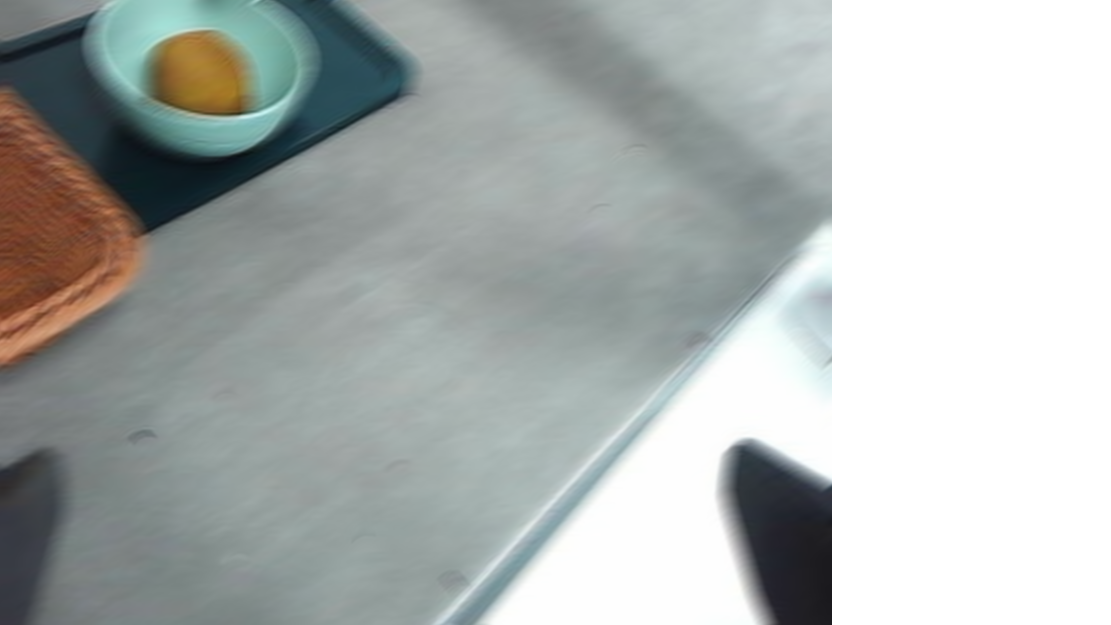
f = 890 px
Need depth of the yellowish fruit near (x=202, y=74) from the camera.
51.2 centimeters
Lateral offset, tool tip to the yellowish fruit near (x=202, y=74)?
Left by 11.3 centimeters
